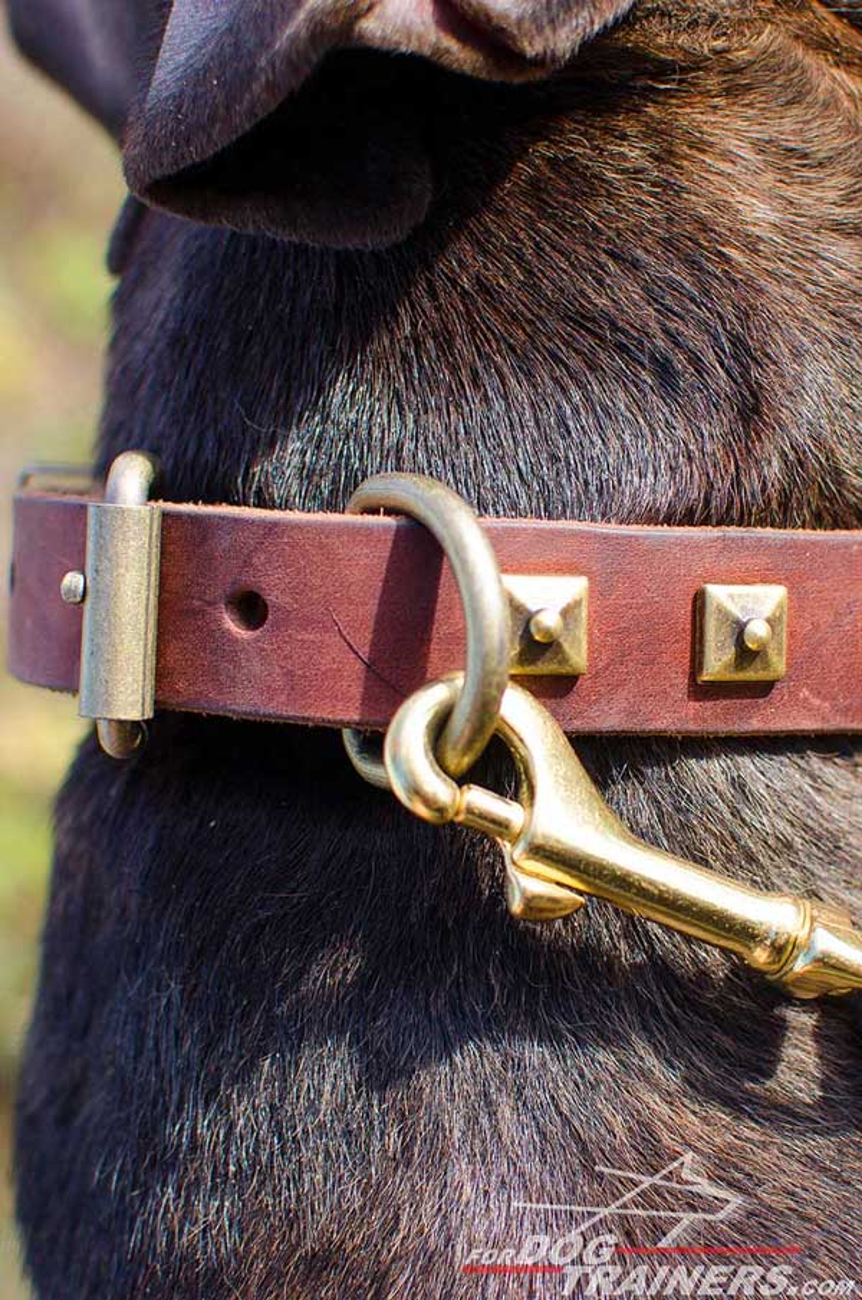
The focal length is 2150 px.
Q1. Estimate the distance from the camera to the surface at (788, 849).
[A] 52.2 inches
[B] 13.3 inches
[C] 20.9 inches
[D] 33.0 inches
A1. [B] 13.3 inches

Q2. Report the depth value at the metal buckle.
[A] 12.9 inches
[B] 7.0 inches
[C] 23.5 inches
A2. [A] 12.9 inches

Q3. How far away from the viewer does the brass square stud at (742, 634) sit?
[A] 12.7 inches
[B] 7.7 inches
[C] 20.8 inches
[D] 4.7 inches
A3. [A] 12.7 inches

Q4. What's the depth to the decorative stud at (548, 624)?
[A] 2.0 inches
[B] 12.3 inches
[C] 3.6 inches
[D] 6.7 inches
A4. [B] 12.3 inches

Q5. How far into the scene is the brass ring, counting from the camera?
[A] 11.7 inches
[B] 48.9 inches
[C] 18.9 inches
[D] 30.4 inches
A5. [A] 11.7 inches

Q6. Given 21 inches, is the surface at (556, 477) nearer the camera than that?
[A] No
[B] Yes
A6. [B] Yes

